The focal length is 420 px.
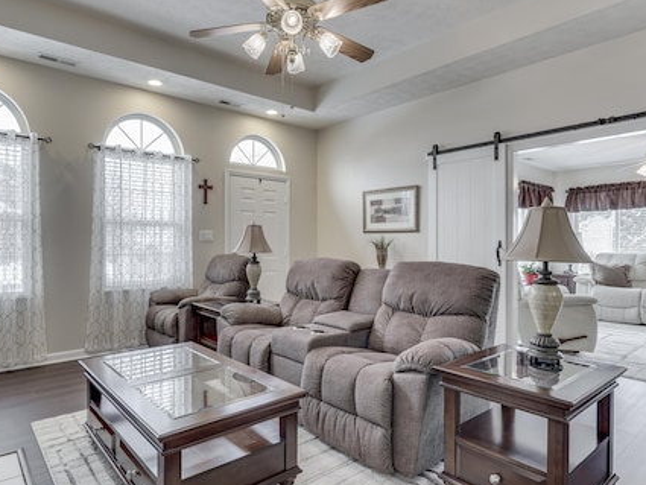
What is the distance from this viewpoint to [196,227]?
16.5 ft

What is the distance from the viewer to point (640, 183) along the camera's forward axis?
7.50 metres

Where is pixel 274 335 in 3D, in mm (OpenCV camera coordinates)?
(-349, 650, 2892)

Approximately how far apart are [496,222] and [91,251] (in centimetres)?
417

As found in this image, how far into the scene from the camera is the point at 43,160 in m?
3.91

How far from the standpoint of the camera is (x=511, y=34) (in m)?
3.67

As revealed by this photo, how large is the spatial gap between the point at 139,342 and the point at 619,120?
501 cm

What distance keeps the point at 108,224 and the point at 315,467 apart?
11.0ft

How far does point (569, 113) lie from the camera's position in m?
3.96

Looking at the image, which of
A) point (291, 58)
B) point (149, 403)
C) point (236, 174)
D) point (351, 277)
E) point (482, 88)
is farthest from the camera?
point (236, 174)

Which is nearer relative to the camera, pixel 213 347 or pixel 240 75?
pixel 213 347

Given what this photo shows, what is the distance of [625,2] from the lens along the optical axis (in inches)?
123

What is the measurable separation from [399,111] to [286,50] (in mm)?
2867

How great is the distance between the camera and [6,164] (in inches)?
144

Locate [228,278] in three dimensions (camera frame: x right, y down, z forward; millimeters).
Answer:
(-1051, 404, 4525)

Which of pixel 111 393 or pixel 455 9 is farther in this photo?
pixel 455 9

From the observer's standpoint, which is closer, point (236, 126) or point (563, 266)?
point (236, 126)

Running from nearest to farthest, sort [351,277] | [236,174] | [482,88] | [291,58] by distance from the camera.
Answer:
[291,58] → [351,277] → [482,88] → [236,174]

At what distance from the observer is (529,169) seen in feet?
26.2

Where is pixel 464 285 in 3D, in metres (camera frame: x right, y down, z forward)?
(0.86, 0.26, 2.62)

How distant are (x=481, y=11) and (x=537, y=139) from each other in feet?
4.20

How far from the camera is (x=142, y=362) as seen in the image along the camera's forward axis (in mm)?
2473

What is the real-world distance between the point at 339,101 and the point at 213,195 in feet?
6.43
